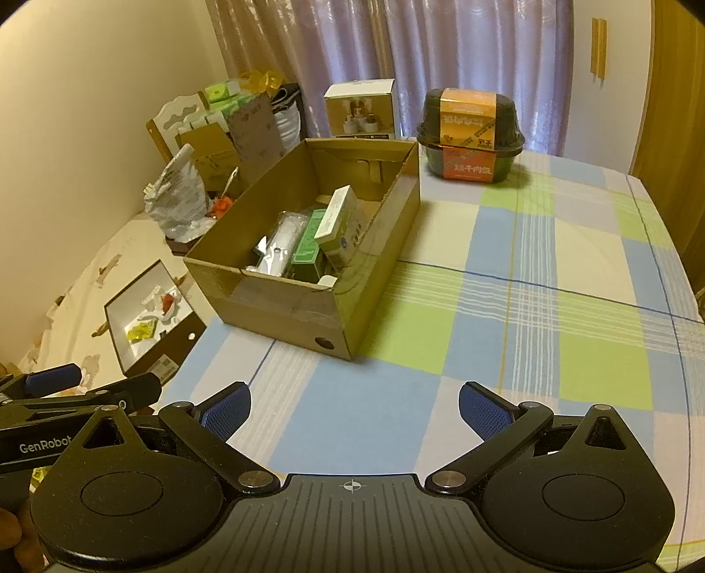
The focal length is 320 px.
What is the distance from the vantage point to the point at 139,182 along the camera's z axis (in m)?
1.40

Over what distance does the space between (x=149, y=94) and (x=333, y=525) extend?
197.8 centimetres

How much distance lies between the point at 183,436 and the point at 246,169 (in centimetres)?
131.5

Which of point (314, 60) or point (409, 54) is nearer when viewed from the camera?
point (409, 54)

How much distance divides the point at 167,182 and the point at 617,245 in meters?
1.32

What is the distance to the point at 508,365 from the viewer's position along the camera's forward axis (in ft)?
1.17

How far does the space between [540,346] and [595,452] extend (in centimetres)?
35.8

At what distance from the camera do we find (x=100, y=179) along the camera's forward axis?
1.17 m

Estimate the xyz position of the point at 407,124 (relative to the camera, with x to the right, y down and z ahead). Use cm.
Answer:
(29.1, -94.6, 153.3)

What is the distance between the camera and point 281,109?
1.37 m

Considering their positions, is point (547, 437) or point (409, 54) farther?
point (409, 54)

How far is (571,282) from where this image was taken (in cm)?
41.4

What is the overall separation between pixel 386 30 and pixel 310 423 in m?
1.60

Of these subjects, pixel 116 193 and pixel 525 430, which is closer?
pixel 525 430

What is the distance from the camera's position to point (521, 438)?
6.9 centimetres

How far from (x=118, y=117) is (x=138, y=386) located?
5.668ft

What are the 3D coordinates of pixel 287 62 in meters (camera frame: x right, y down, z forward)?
(-0.351, -1.324, 1.416)

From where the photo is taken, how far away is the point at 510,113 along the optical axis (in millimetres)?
469

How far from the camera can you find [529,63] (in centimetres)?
101.8

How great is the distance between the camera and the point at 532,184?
0.58 m

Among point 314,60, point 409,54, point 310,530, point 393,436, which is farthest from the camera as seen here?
point 314,60

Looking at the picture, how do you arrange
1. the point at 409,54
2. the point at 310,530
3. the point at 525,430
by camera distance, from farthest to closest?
1. the point at 409,54
2. the point at 525,430
3. the point at 310,530

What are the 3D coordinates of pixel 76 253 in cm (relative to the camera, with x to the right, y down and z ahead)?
(-132.1, -24.5, 115.2)
